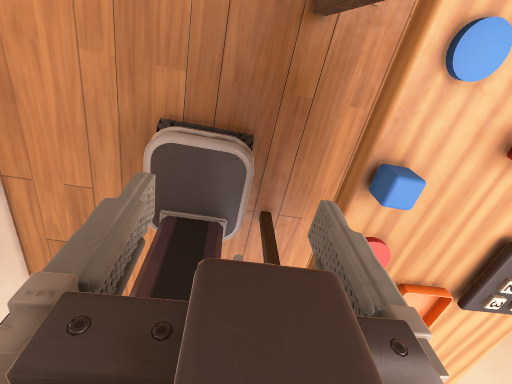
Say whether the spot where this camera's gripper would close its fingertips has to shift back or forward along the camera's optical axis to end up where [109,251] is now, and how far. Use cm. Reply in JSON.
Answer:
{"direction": "back", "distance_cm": 6.6}

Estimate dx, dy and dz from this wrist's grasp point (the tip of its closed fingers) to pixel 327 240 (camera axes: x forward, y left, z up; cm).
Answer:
(-1.8, -4.9, -1.7)

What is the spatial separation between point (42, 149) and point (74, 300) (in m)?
1.41

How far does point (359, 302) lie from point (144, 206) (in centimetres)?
9.8

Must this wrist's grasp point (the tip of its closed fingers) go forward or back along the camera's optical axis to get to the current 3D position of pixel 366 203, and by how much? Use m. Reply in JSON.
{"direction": "forward", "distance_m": 0.309}

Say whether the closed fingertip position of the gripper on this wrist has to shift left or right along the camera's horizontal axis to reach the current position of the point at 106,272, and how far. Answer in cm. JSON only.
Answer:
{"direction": "left", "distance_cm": 3.8}

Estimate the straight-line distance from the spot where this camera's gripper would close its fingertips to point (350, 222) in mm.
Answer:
380

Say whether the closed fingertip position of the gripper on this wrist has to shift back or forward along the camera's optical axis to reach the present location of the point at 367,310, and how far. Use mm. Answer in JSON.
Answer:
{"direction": "back", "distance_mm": 63}

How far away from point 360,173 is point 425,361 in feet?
1.31

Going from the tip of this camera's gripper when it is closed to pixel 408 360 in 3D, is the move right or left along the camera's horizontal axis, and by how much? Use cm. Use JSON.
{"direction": "right", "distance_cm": 5.0}

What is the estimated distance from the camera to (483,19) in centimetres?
32.2

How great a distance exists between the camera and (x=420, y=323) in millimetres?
89

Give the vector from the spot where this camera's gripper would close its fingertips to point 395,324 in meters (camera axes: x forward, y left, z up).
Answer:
(-0.081, -0.051, -0.029)

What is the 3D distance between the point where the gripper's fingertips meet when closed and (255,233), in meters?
1.30

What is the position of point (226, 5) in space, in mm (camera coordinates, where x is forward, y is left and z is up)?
(926, 103, 654)

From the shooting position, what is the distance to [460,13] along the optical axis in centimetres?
33.0

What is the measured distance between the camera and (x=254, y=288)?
5.0 centimetres

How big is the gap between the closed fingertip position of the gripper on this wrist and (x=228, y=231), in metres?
0.98

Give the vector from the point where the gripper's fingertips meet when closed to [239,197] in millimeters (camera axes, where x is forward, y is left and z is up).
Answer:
(877, 54, -13)

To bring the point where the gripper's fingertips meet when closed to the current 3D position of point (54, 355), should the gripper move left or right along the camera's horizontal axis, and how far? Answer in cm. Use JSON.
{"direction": "left", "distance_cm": 2.9}
